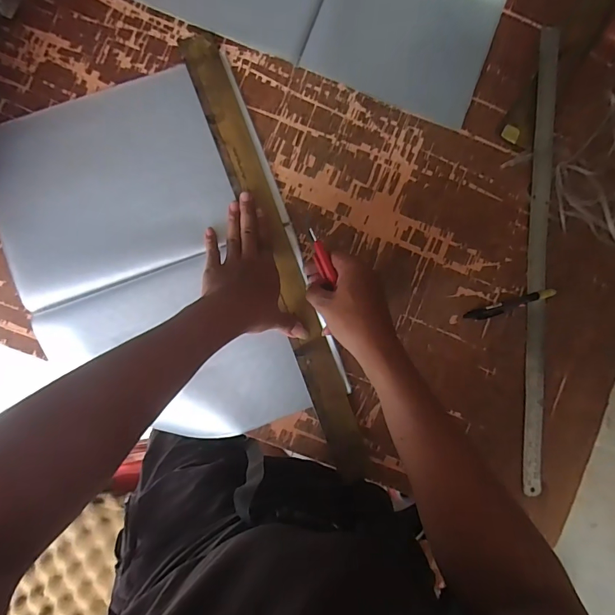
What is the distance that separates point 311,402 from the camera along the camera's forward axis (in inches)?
20.85

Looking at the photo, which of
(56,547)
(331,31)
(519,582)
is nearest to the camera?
(519,582)

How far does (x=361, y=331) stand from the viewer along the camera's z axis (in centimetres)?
40.8

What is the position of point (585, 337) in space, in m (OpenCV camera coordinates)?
(0.379, 0.041, 0.564)

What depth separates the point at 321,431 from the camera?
532 mm

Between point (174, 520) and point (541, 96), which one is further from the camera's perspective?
point (541, 96)

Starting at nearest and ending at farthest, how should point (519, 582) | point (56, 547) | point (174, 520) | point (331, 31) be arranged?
point (519, 582) < point (174, 520) < point (331, 31) < point (56, 547)

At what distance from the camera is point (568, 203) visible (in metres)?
0.562

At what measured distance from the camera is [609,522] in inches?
27.65

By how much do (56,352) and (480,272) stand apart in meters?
0.547

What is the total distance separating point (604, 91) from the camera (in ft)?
1.922

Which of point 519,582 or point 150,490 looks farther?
point 150,490

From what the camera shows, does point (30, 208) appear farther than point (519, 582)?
Yes

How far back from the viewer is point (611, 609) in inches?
24.77

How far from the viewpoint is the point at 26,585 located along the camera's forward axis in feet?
2.478

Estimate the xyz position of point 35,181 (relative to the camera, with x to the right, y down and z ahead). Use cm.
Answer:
(-33.3, -15.5, 50.6)

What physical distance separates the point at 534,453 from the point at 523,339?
153 mm

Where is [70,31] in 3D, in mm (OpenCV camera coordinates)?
(-301, -351, 524)

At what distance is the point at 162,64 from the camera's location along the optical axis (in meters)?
0.529

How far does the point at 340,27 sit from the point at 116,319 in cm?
47.7

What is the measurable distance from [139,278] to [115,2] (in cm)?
35.8

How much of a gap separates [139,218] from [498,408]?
527 mm

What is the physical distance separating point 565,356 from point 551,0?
49.0 centimetres
